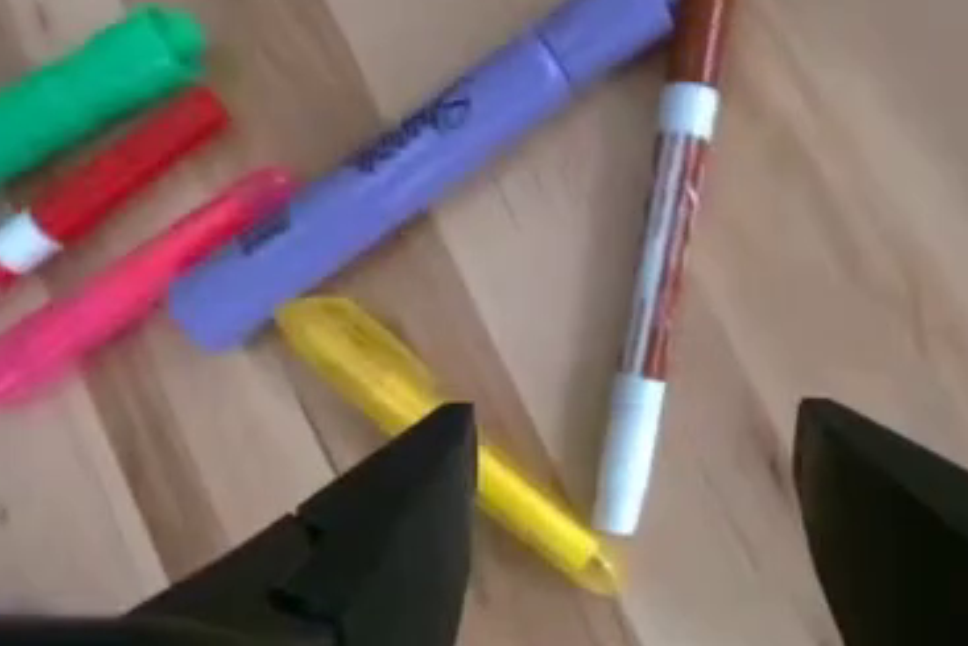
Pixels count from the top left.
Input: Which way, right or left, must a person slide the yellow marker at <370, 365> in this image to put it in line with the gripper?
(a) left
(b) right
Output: b
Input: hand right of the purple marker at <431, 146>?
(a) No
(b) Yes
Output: b
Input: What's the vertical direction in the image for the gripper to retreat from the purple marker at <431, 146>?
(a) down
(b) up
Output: a
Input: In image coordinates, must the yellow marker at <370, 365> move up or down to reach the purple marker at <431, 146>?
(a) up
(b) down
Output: a
